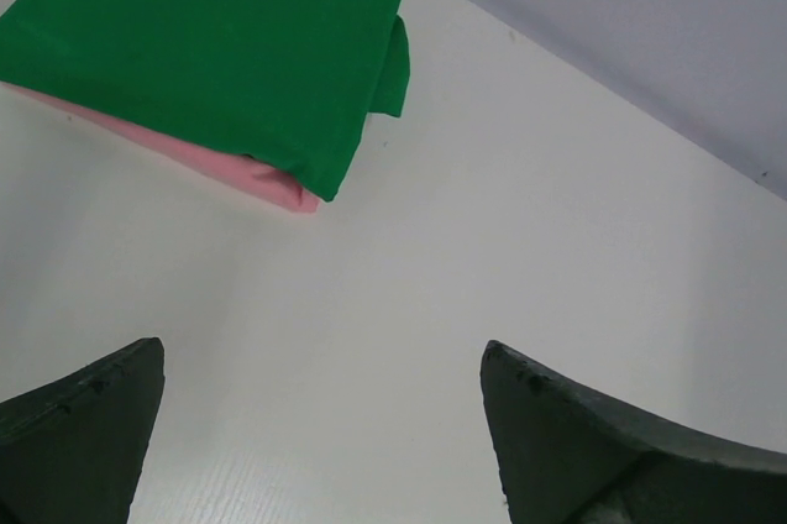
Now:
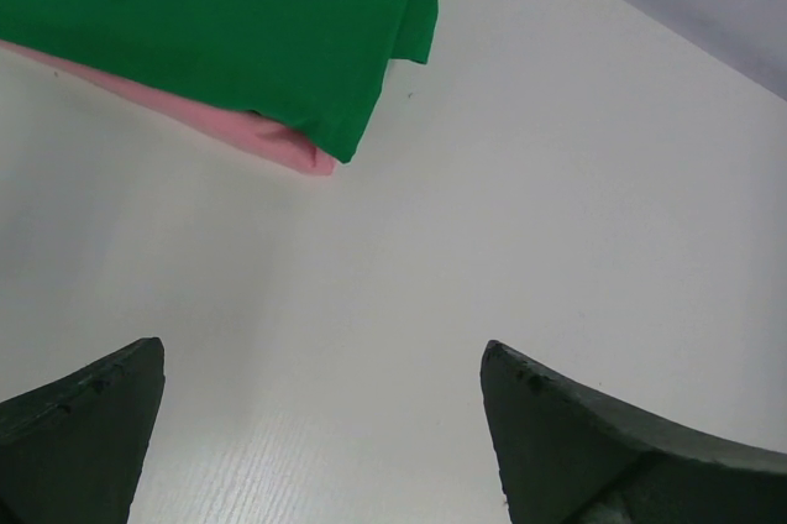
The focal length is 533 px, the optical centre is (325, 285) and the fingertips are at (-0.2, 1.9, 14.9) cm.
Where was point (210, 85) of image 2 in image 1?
[210, 132]
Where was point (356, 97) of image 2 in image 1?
[338, 144]
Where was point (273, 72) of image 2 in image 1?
[266, 121]
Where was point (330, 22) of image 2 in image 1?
[316, 81]
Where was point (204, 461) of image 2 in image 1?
[197, 471]
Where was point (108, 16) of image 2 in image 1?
[122, 70]
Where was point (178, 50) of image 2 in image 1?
[183, 100]
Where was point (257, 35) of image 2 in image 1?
[253, 89]
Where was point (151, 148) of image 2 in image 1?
[152, 186]
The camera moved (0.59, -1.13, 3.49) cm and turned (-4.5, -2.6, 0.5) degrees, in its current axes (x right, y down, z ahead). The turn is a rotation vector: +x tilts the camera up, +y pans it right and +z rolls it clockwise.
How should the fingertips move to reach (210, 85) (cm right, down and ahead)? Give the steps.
Match in image 1: (210, 132)
Lens distortion: small
With the camera's turn undone = (210, 132) rotated by (4.5, 2.6, -0.5) degrees = (231, 88)
Disparity in x = 231 − 210 = 21 px
Pixels from centre = 231 − 325 = -94 px
Depth = (focal length × move right − pixels from centre × move ahead) / disparity = (533 × 0.59 − (-94) × 3.49) / 21 = (314.47 − (-328.06)) / 21 = 642.53 / 21 = 30.6 cm
Right of the camera = (x − centre x) × depth / focal length = (210 − 325) × 30.6 / 533 = -6.6 cm
Down from the camera = (y − centre y) × depth / focal length = (85 − 285) × 30.6 / 533 = -11.5 cm
From the fingertips = (right, down, depth) − fingertips = (-6.6, -11.5, 30.6) − (-0.2, 1.9, 14.9) = (-6.4, -13.4, 15.7) cm
Between the fingers? no
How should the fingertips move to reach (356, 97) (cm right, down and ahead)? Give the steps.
Match in image 1: (338, 144)
Lens distortion: small
With the camera's turn undone = (338, 144) rotated by (4.5, 2.6, -0.5) degrees = (361, 98)
Disparity in x = 361 − 356 = 5 px, too small to triangulate
Depth by eye ≈ 31.7 cm
Right of the camera = (x − centre x) × depth / focal length = (356 − 325) × 31.7 / 533 = 1.8 cm
Down from the camera = (y − centre y) × depth / focal length = (97 − 285) × 31.7 / 533 = -11.2 cm
From the fingertips = (right, down, depth) − fingertips = (1.8, -11.2, 31.7) − (-0.2, 1.9, 14.9) = (2.0, -13.1, 16.8) cm
Between the fingers? no
